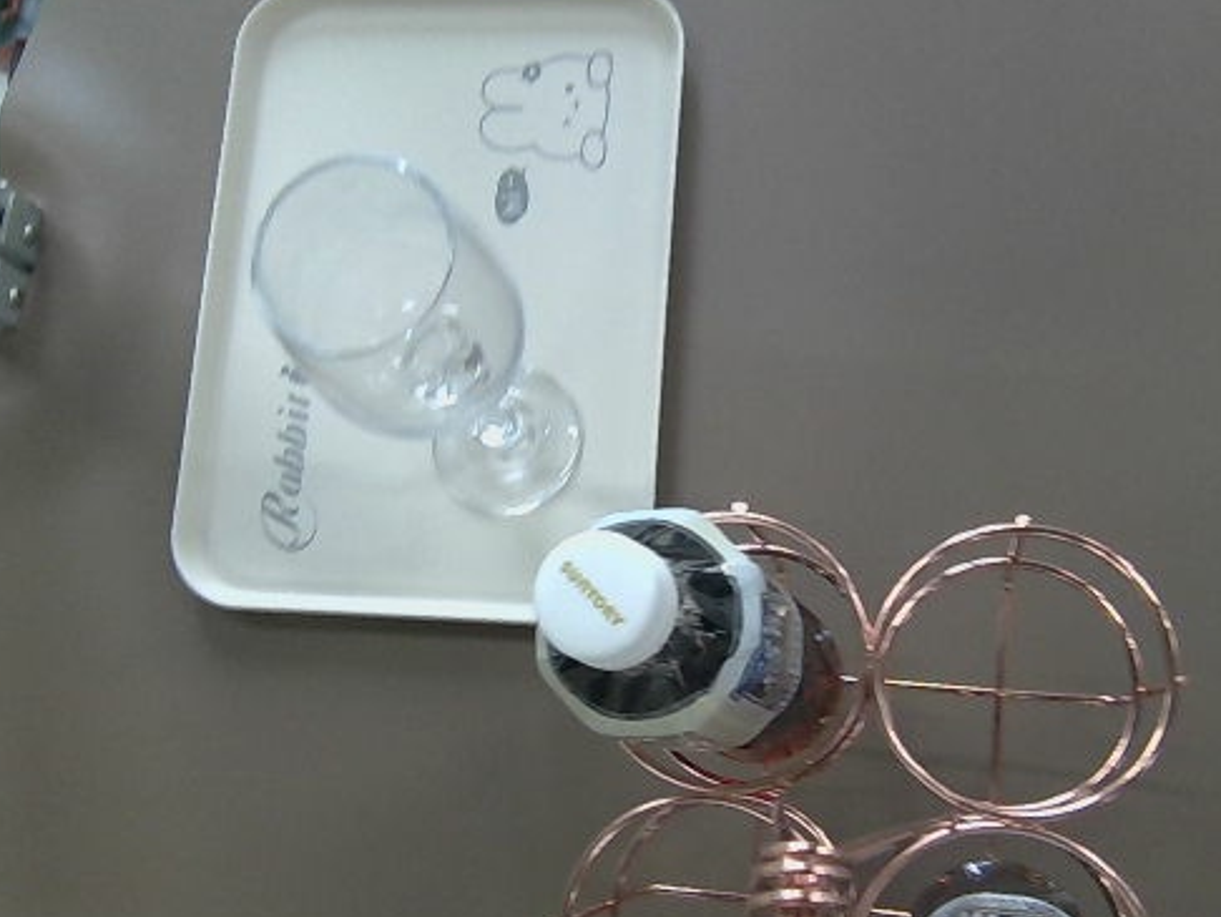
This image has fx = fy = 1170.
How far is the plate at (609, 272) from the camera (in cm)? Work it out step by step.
Physical span ≈ 21.0 cm
Opposite edges: (205, 282), (666, 311)
Span in pixels = √((666 - 205)² + (311 - 282)²) = 462 px
Distance from the camera = focal length × physical span / span in pixels = 1170 × 21.0 / 462 = 53.2 cm
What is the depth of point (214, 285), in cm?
52.9
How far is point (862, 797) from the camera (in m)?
0.483
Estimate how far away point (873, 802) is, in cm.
48.3
